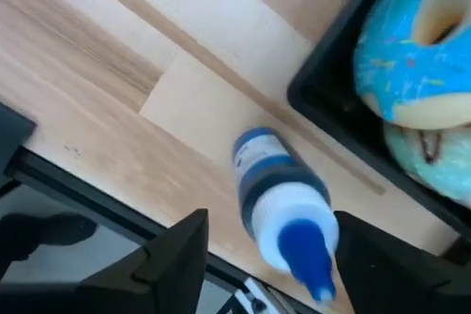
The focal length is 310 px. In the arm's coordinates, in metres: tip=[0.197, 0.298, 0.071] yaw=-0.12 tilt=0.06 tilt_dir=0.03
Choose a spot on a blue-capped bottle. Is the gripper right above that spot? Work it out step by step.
Blue-capped bottle: pixel (281, 211)
Going straight down, the gripper lands at: (272, 222)
Offset right in the picture ~ 0.001 m
Offset up in the picture ~ 0.010 m
Picture right, in the arm's axes = (cos(yaw), sin(yaw)) = (cos(-0.12), sin(-0.12)) = (0.993, -0.120)
Picture up, in the arm's axes = (-sin(yaw), cos(yaw)) = (0.120, 0.993)
Move = offset right * picture right + offset up * picture up = 0.001 * (0.993, -0.120) + 0.010 * (0.120, 0.993) = (0.002, 0.010) m
Target = tip + move = (0.197, 0.298) + (0.002, 0.010) = (0.199, 0.308) m
Distance to move = sqrt(0.002**2 + 0.010**2) = 0.010 m
Lined up (within 0.02 m)? 0.010 < 0.02, so yes
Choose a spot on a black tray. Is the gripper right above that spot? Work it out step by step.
Black tray: pixel (345, 99)
Going straight down, the gripper lands at: (272, 222)
Offset right in the picture ~ 0.051 m
Offset up in the picture ~ 0.034 m
Picture right, in the arm's axes = (cos(yaw), sin(yaw)) = (cos(-0.12), sin(-0.12)) = (0.993, -0.120)
Picture up, in the arm's axes = (-sin(yaw), cos(yaw)) = (0.120, 0.993)
Move = offset right * picture right + offset up * picture up = 0.051 * (0.993, -0.120) + 0.034 * (0.120, 0.993) = (0.055, 0.028) m
Target = tip + move = (0.197, 0.298) + (0.055, 0.028) = (0.252, 0.326) m
Distance to move = sqrt(0.055**2 + 0.028**2) = 0.062 m
Lined up (within 0.02 m)? 0.062 >= 0.02, so no
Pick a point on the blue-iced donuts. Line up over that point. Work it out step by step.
Blue-iced donuts: pixel (453, 55)
Going straight down, the gripper lands at: (272, 222)
Offset right in the picture ~ 0.065 m
Offset up in the picture ~ 0.057 m
Picture right, in the arm's axes = (cos(yaw), sin(yaw)) = (cos(-0.12), sin(-0.12)) = (0.993, -0.120)
Picture up, in the arm's axes = (-sin(yaw), cos(yaw)) = (0.120, 0.993)
Move = offset right * picture right + offset up * picture up = 0.065 * (0.993, -0.120) + 0.057 * (0.120, 0.993) = (0.071, 0.049) m
Target = tip + move = (0.197, 0.298) + (0.071, 0.049) = (0.268, 0.347) m
Distance to move = sqrt(0.071**2 + 0.049**2) = 0.086 m
Already lined up (within 0.02 m)? 0.086 >= 0.02, so no
